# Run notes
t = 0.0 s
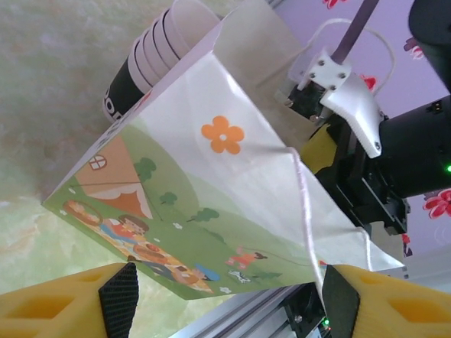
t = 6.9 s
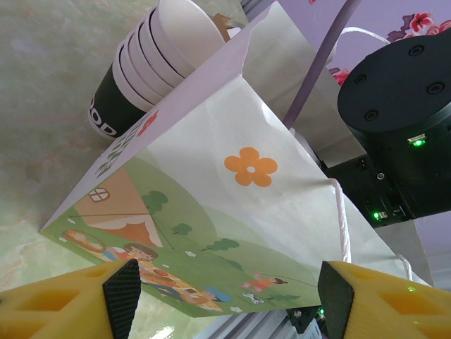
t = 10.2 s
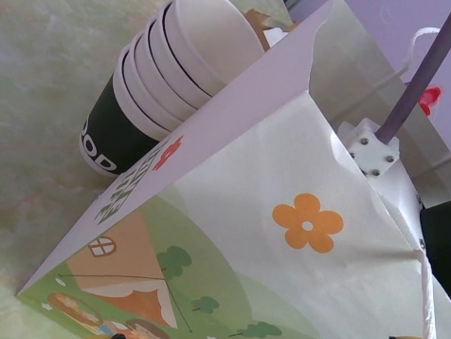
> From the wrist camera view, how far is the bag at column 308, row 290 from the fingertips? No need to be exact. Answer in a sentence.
Measured at the fingertips, my distance to the bag at column 308, row 290 is 3 inches.
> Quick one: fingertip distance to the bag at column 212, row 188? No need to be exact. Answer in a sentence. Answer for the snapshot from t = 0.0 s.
The bag at column 212, row 188 sits 4 inches from the gripper's fingertips.
